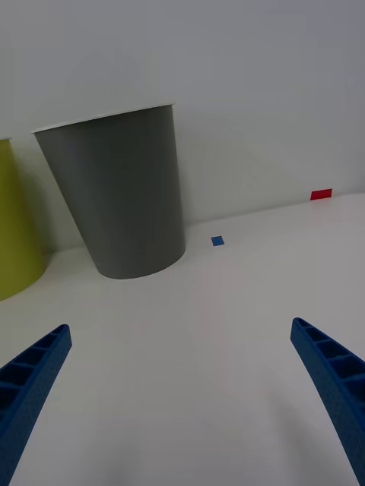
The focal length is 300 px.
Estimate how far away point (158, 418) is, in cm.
23.5
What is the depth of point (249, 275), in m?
0.405
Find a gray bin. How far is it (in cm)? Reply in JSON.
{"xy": [123, 187], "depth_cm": 38.7}
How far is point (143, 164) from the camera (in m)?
0.384
